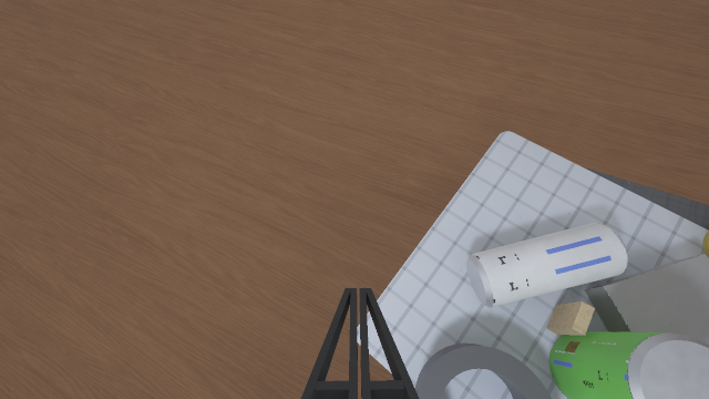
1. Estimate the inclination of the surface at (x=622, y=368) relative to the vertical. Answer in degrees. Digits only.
0
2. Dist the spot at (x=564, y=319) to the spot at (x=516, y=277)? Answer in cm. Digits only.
5.8
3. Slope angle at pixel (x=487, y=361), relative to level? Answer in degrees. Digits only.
0
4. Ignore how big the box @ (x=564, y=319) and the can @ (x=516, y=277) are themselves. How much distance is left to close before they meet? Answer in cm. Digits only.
1.3
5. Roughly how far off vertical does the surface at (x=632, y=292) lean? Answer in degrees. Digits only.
90
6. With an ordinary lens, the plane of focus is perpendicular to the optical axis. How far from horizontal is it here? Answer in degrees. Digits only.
23
